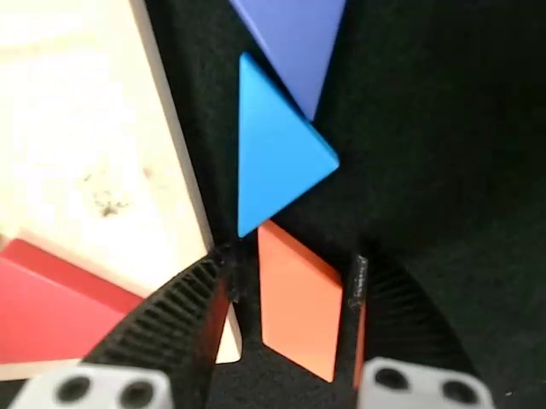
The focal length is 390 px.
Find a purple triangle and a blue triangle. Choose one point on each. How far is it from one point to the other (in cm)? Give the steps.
Purple triangle: pixel (294, 34), depth: about 8.0 cm
Blue triangle: pixel (273, 161), depth: about 9.5 cm
Offset across the image: about 2.5 cm
Depth offset = 9.5 - 8.0 = 1.5 cm
Straight-line distance = sqrt(offset across the image^2 + depth offset^2) = sqrt(2.5^2 + 1.5^2) = 2.9 cm
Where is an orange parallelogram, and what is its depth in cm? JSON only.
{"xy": [299, 314], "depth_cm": 12.6}
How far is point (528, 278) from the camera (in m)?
0.12
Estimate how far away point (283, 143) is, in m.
0.09
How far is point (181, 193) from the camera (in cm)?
10.4
